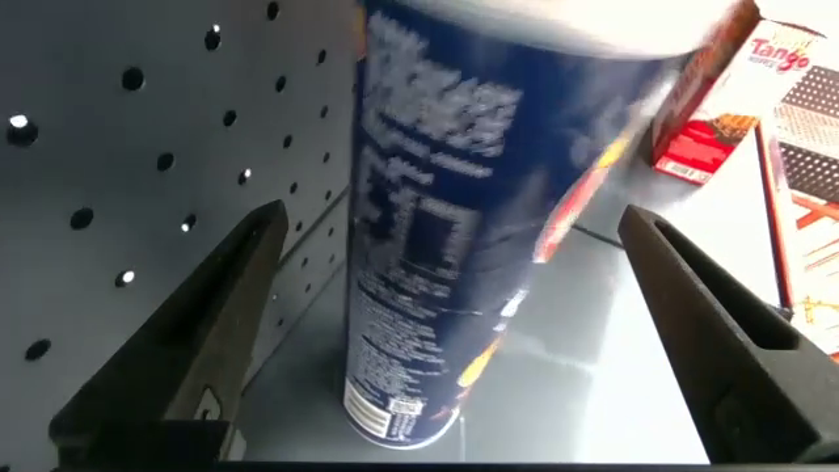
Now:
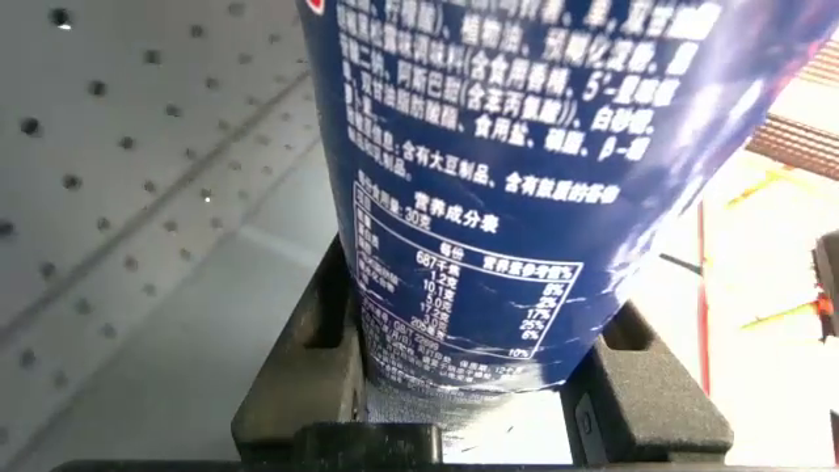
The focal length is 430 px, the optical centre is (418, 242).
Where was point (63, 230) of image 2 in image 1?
hidden
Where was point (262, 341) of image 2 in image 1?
hidden
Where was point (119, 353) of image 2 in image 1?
[256, 384]
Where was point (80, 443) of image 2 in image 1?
out of view
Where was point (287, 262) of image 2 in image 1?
hidden
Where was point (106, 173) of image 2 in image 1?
hidden
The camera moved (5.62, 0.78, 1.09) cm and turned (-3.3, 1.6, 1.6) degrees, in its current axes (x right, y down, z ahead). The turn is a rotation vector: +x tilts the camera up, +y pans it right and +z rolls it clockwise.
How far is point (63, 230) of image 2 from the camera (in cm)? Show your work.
Same point in image 1: hidden, so can't triangulate
Estimated depth ~ 15.4 cm
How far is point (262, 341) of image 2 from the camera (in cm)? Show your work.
Same point in image 1: hidden, so can't triangulate
Estimated depth ~ 21.3 cm
